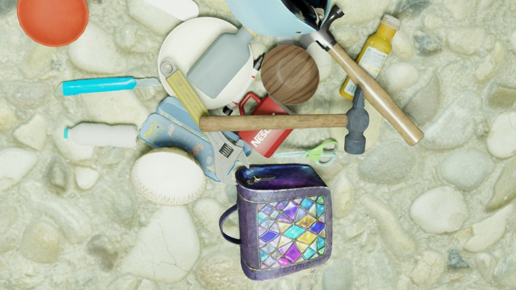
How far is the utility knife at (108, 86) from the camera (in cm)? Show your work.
Edges: (56, 90), (158, 79)
Actual span across the view ≈ 19.7 cm
Span in the image = √((158 - 56)² + (90 - 79)²) = 103 px
Focal length ≈ 540 px
Distance from the camera = focal length × actual span / span in the image = 540 × 19.7 / 103 = 103.3 cm
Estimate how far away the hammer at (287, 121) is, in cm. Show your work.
Edges: (200, 129), (364, 99)
Actual span across the view ≈ 31.2 cm
Span in the image = √((364 - 200)² + (129 - 99)²) = 167 px
Distance from the camera = focal length × actual span / span in the image = 540 × 31.2 / 167 = 100.9 cm
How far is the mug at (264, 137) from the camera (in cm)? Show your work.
Edges: (238, 103), (284, 140)
Actual span across the view ≈ 11.7 cm
Span in the image = √((284 - 238)² + (140 - 103)²) = 59 px
Distance from the camera = focal length × actual span / span in the image = 540 × 11.7 / 59 = 107.1 cm
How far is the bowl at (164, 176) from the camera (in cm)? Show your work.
Edges: (131, 176), (205, 176)
Actual span across the view ≈ 14.5 cm
Span in the image = 205 - 131 = 74 px
Distance from the camera = focal length × actual span / span in the image = 540 × 14.5 / 74 = 105.8 cm
